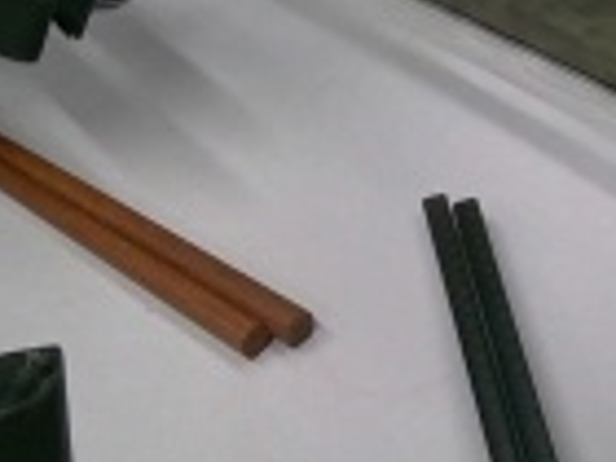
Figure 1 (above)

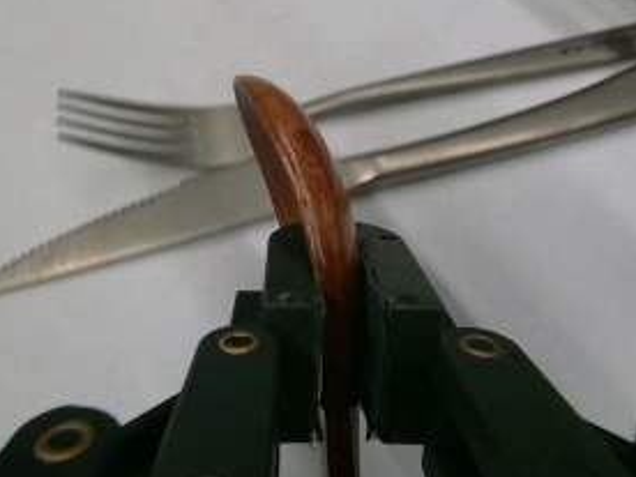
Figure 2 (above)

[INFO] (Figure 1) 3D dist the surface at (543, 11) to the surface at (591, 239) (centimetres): 7.8
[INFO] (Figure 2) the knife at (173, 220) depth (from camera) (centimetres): 14.6
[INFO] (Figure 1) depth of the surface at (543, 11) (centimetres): 26.1
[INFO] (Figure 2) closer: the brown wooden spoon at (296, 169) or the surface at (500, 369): surface at (500, 369)
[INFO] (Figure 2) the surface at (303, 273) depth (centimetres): 8.3
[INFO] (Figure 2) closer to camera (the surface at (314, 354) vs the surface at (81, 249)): surface at (314, 354)
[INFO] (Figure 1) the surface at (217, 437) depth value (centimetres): 19.6
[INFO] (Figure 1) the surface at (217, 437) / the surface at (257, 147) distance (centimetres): 9.8
